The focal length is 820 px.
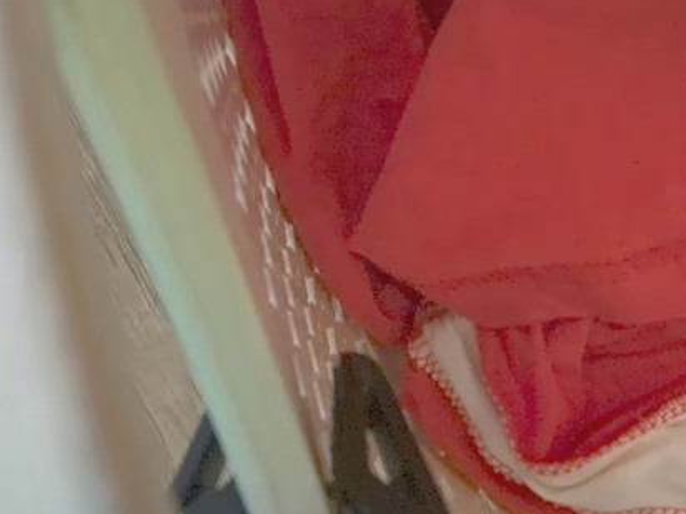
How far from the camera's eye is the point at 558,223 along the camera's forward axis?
12.8 cm

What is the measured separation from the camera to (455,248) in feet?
0.431

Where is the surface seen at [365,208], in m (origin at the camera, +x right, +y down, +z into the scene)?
(0.004, -0.008, 0.137)

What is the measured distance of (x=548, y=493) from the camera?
154 millimetres

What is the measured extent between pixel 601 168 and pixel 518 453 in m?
0.057

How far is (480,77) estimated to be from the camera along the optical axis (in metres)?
0.118

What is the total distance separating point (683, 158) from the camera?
0.124m

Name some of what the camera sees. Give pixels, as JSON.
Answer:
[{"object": "wall", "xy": [202, 200]}]

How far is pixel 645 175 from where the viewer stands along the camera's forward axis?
0.410ft

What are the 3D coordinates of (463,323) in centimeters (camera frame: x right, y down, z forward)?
(2.2, 1.2, 15.2)

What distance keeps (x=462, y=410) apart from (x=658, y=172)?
59 millimetres

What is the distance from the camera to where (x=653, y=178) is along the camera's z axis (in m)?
0.125

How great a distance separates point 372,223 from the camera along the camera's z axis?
0.444 ft
